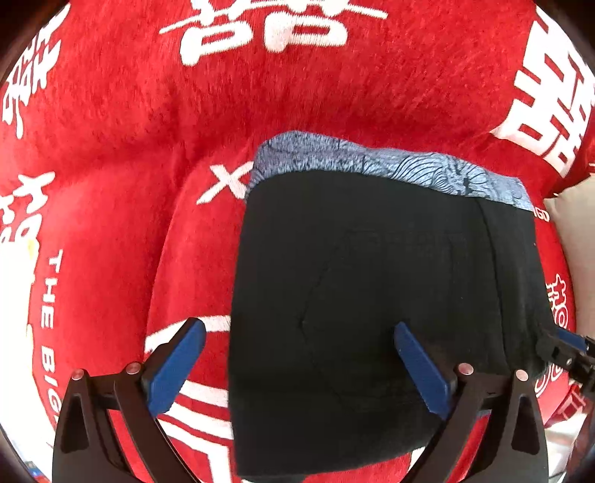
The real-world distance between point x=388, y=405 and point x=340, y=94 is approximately 0.230 metres.
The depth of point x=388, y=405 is 0.089 metres.
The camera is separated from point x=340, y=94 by 0.166 metres.
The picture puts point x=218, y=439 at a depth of 0.130 metres.
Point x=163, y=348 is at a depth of 0.077 metres.
